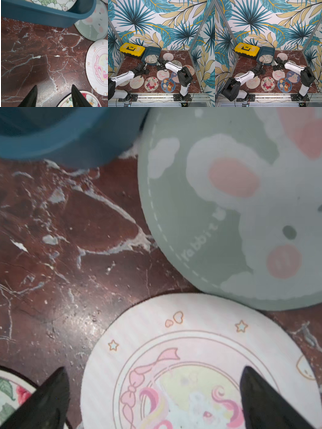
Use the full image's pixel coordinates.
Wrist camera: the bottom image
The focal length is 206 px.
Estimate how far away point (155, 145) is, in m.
0.141
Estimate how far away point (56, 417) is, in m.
0.084
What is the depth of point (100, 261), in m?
0.158
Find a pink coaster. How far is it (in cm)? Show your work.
Position in the image: (197, 333)
Endpoints: (84, 369), (312, 369)
Apparent size = 312 - 84 = 228 px
Physical size ~ 16.8 cm
Depth = focal length * physical size / apparent size = 206 * 16.8 / 228 = 15.2 cm
